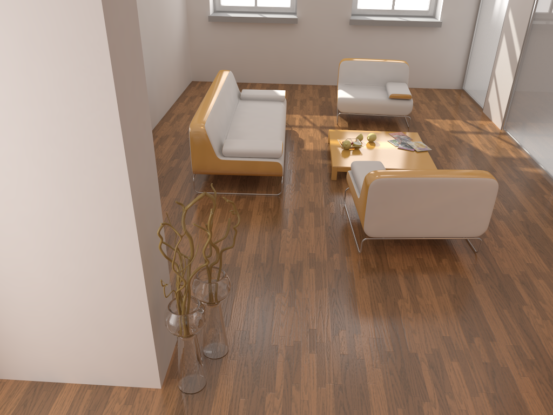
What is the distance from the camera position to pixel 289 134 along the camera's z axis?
5717mm

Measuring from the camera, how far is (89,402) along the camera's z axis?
7.98 feet

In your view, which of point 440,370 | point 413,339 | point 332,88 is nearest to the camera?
point 440,370

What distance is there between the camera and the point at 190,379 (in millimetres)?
2434

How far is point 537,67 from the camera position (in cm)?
514

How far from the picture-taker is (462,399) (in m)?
2.48

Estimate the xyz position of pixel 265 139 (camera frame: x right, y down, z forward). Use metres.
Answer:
(-0.10, -0.65, 4.61)

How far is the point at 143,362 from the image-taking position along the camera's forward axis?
2.42m

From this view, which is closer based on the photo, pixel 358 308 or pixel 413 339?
pixel 413 339

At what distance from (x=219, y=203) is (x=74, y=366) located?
2.03 meters

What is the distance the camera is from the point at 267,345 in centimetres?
279

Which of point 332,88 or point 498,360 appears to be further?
point 332,88

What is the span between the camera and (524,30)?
542 cm

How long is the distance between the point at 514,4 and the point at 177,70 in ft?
14.5

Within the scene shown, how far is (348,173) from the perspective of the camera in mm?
4030

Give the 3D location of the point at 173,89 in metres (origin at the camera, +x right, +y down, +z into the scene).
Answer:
(-1.43, -1.63, 6.65)

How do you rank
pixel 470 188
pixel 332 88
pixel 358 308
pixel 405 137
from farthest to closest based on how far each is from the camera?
pixel 332 88 → pixel 405 137 → pixel 470 188 → pixel 358 308

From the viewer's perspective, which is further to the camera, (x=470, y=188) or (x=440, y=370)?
(x=470, y=188)

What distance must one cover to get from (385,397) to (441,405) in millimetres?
282

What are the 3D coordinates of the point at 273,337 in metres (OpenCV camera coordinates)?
(-0.02, 0.77, 2.84)

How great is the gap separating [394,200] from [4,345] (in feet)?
8.17

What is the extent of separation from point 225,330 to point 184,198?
1.89 meters

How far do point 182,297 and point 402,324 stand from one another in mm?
1410
